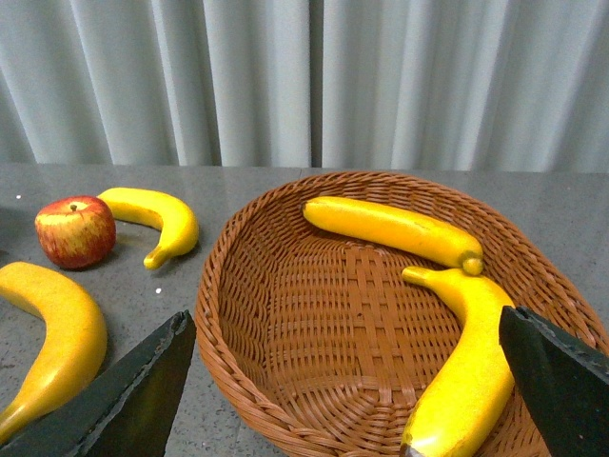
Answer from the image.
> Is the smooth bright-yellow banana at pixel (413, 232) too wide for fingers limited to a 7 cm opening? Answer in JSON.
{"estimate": false}
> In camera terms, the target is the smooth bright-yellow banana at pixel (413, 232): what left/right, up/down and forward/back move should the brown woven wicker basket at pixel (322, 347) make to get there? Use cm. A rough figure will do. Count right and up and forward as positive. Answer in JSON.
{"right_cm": 9, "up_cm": 9, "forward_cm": 8}
